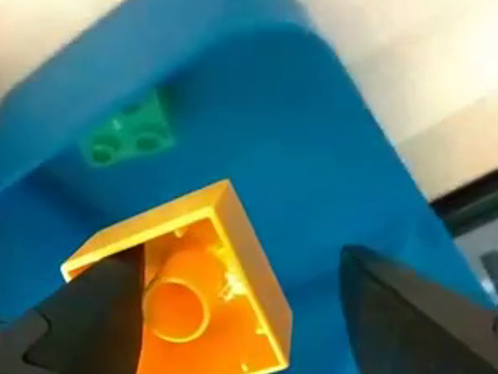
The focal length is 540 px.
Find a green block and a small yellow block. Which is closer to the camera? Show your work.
Green block: at (134, 135), depth ≈ 17.6 cm
Small yellow block: at (217, 309), depth ≈ 10.8 cm
Compare the depths: 10.8 < 17.6
Closer to the camera: small yellow block
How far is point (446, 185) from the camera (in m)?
0.24
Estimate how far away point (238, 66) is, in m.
0.19
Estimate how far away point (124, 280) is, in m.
0.09
